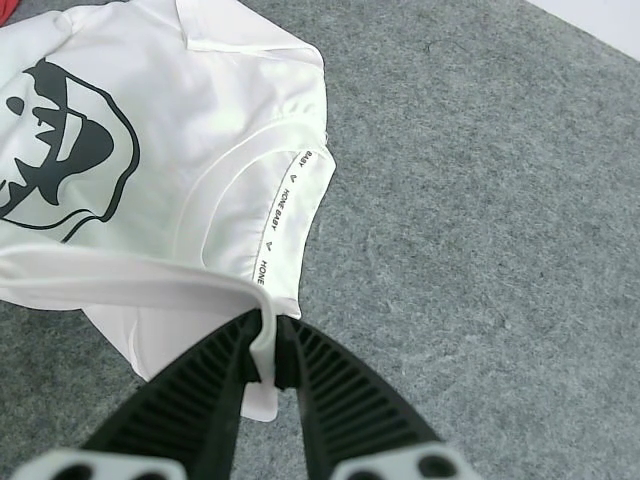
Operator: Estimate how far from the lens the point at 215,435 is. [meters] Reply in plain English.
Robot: The depth of the point at 215,435 is 0.086 m.
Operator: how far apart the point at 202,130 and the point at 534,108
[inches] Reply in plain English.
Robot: The actual distance between the point at 202,130 and the point at 534,108 is close to 9.3 in.
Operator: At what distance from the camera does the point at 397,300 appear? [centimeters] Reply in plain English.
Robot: The camera is separated from the point at 397,300 by 26.8 cm.
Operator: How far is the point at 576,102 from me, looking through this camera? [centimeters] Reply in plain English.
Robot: Along the camera's viewing axis, the point at 576,102 is 33.3 cm out.
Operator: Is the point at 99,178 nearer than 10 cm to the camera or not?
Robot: No.
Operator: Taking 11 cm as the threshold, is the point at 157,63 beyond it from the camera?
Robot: Yes.
